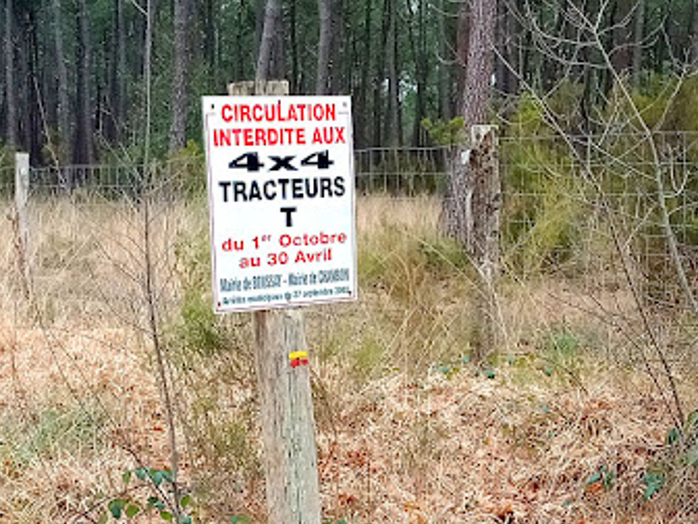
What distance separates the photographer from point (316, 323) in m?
4.83

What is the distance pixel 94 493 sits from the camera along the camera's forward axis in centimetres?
331

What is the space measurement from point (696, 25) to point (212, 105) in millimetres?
15140

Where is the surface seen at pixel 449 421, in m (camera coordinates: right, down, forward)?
(0.47, 0.74, 4.40)

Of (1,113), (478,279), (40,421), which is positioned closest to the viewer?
(40,421)

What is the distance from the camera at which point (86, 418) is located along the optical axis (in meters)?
4.18

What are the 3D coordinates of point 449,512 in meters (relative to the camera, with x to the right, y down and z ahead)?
(0.36, 0.92, 3.47)

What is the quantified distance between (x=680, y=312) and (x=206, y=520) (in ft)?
8.72

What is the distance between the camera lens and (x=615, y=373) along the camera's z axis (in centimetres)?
468

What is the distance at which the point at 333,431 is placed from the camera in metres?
4.06

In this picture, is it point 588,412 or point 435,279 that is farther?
point 435,279

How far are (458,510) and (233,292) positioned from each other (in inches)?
67.0

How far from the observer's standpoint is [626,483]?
3.64 metres

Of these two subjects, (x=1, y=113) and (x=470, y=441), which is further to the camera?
(x=1, y=113)

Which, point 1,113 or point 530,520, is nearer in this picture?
point 530,520

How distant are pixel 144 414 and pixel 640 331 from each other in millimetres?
2416

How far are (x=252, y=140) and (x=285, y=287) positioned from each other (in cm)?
38

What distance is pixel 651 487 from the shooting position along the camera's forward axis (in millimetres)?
3353

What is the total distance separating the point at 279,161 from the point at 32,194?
8209 millimetres

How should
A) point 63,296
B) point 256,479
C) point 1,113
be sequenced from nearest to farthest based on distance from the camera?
point 256,479, point 63,296, point 1,113

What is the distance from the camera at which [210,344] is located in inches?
163

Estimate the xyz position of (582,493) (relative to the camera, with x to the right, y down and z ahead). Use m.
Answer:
(0.90, 0.90, 3.71)

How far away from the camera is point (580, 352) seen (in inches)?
203
